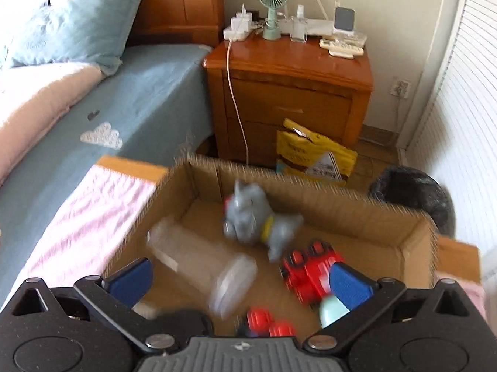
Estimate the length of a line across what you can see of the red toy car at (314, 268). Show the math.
Real size ≈ 5.1 cm
Edge pixels: (291, 290), (334, 250)
Size in pixels = √((334 - 291)² + (290 - 250)²) = 59 px
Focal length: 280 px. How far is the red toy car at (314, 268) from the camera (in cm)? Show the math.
Distance = focal length · real size / size in pixels = 280 · 5.1 / 59 = 24.2 cm
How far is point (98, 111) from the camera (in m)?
0.621
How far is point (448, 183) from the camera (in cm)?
69.9
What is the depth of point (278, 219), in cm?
24.2
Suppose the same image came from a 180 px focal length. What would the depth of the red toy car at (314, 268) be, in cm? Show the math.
Distance = focal length · real size / size in pixels = 180 · 5.1 / 59 = 15.6 cm
